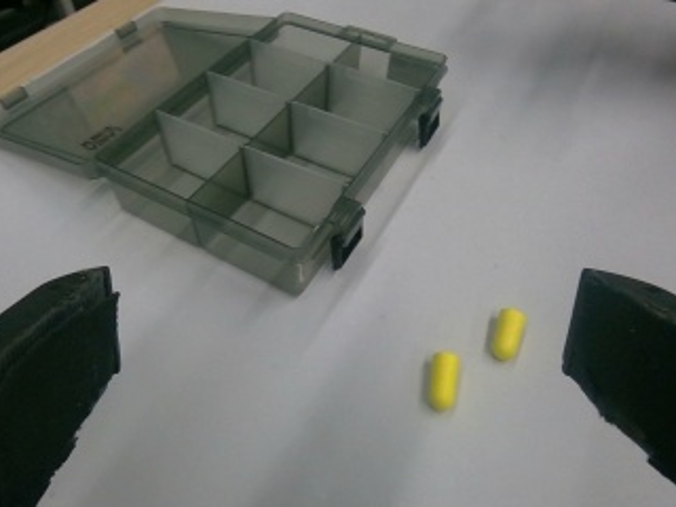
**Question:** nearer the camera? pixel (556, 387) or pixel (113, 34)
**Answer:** pixel (556, 387)

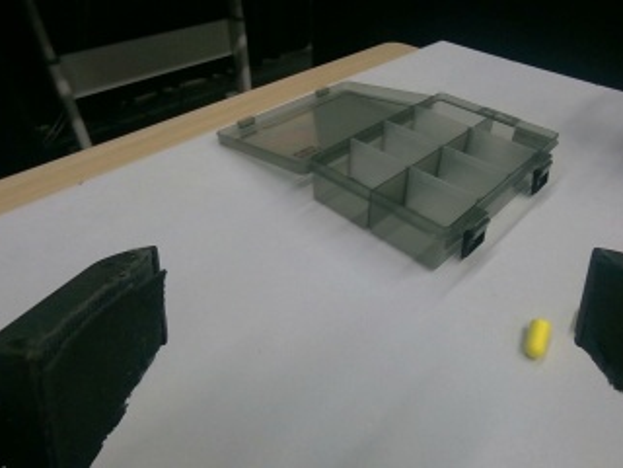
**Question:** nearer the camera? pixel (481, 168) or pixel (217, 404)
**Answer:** pixel (217, 404)

